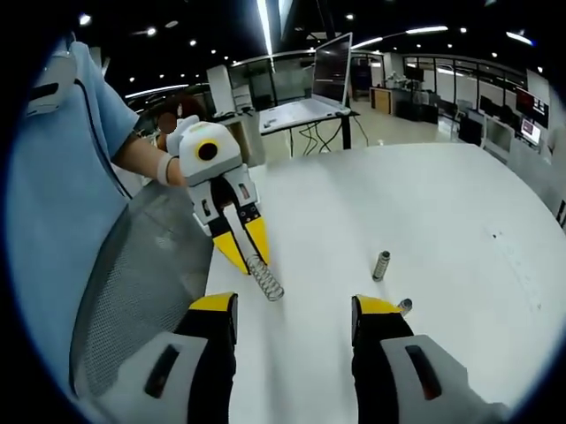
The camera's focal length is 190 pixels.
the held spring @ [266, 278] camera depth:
6 inches.
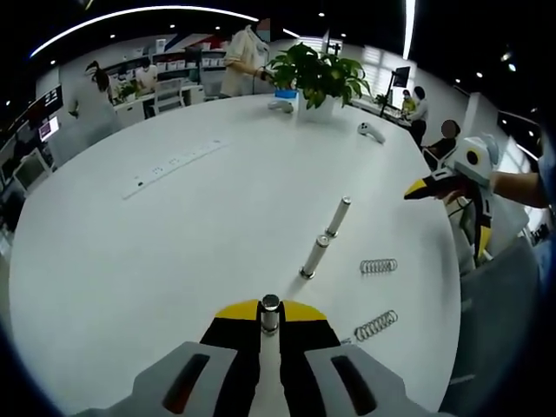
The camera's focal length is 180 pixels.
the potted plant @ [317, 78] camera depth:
20 inches.
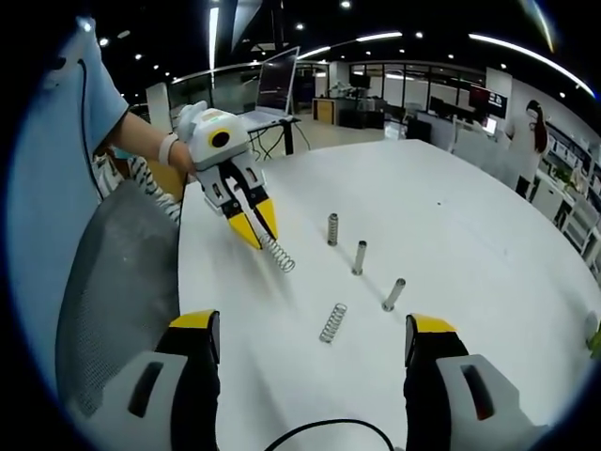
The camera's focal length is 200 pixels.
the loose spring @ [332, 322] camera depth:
9 inches.
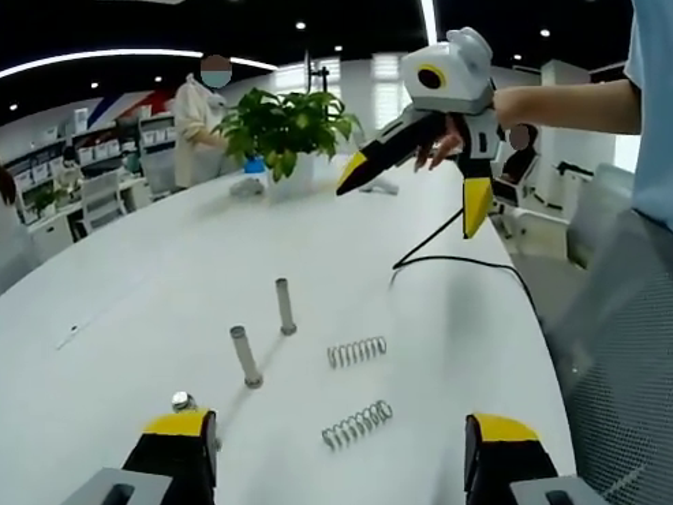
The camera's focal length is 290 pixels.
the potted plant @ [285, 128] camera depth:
27 inches.
